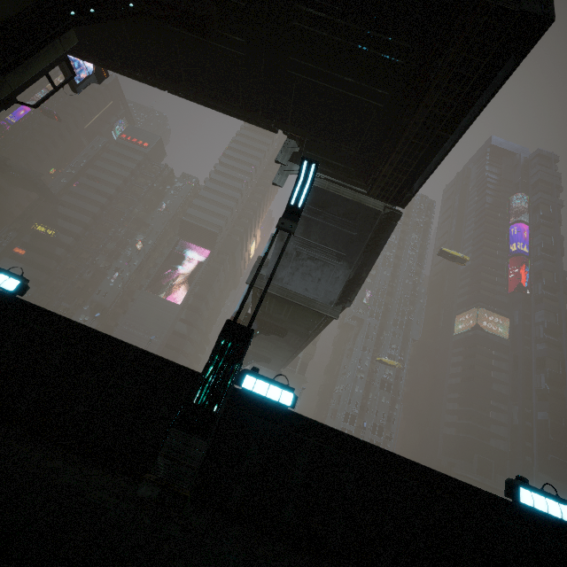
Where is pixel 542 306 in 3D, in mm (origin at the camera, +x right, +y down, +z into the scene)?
(63356, 5740, 69312)

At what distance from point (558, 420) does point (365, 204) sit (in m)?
77.0

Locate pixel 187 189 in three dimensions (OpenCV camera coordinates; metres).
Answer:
(-25.03, -24.57, 73.81)

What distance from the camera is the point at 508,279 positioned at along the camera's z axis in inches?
3031

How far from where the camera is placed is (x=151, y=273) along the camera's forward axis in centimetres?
6500

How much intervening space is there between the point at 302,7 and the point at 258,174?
75057mm

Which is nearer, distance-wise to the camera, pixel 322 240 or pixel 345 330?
pixel 322 240

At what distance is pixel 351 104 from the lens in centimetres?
908

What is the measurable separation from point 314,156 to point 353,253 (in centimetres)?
514

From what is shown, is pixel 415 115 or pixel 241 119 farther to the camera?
pixel 241 119

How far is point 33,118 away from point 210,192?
53940mm

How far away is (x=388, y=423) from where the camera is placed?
59844 millimetres

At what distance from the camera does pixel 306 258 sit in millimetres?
14883

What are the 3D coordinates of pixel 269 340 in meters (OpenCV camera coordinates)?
(-1.33, 5.53, 27.45)

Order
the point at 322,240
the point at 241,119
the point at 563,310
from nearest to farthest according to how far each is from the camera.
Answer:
the point at 241,119
the point at 322,240
the point at 563,310

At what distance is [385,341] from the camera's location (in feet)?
220

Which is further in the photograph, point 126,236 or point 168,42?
point 126,236

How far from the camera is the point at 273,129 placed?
465 inches

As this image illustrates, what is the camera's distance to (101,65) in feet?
39.7

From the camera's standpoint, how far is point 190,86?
416 inches

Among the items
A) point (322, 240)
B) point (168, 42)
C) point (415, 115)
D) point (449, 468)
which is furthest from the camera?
point (449, 468)

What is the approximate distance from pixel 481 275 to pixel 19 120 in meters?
127

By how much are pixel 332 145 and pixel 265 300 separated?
34.5ft
